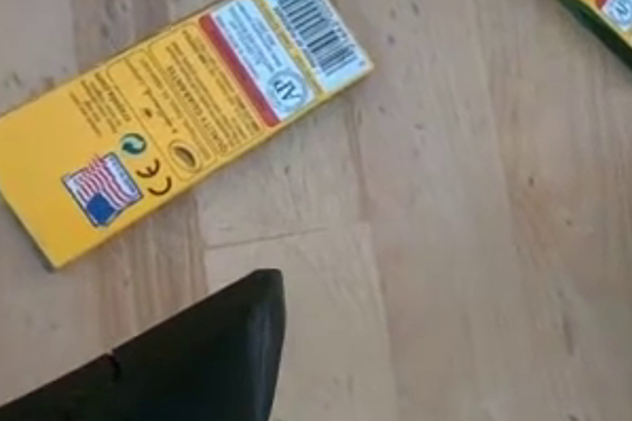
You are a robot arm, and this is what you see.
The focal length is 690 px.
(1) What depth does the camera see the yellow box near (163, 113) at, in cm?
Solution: Approx. 17.3cm
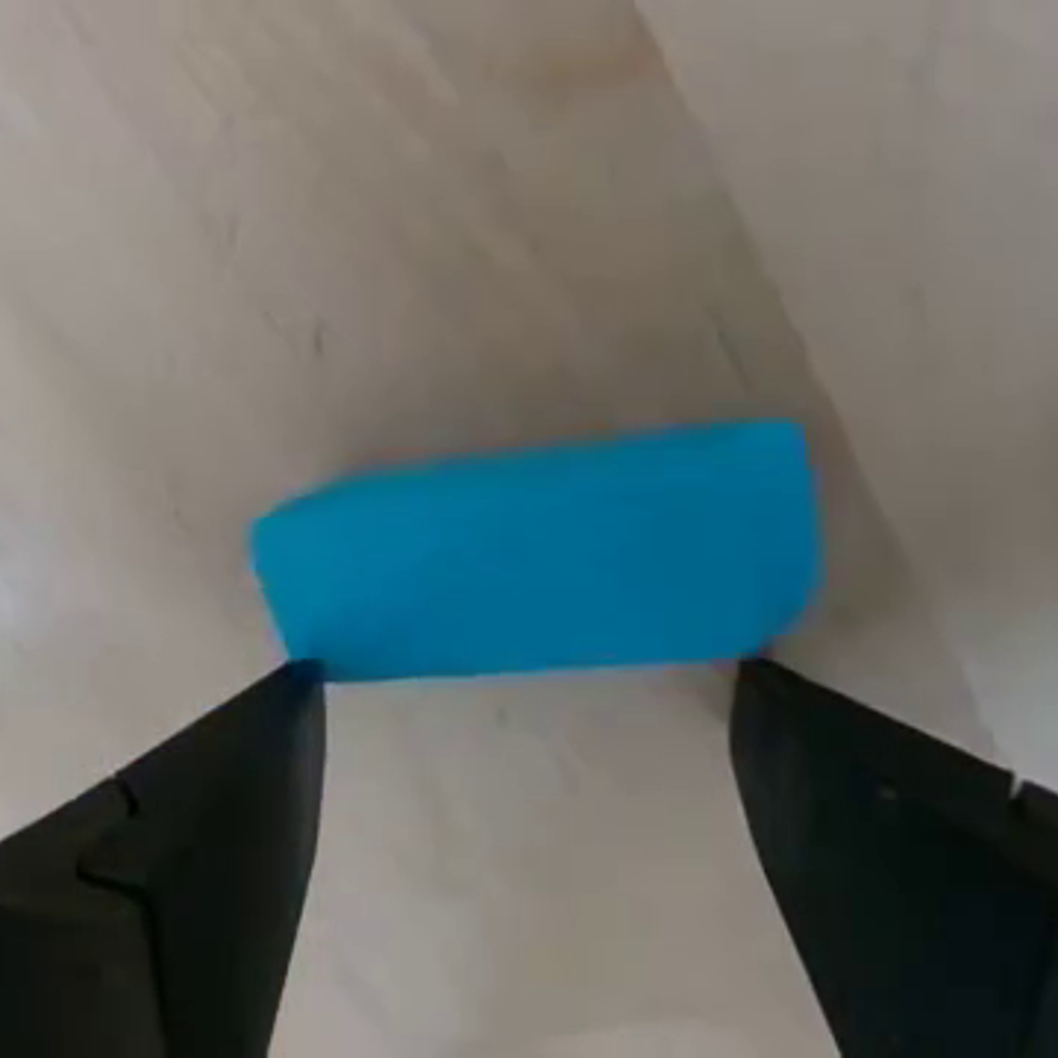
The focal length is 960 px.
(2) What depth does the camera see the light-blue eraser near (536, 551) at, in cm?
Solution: Approx. 9.4cm
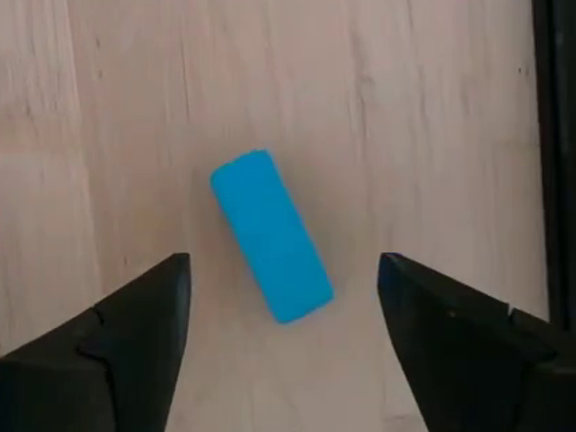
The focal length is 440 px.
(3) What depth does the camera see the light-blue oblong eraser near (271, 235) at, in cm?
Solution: Approx. 14.5cm
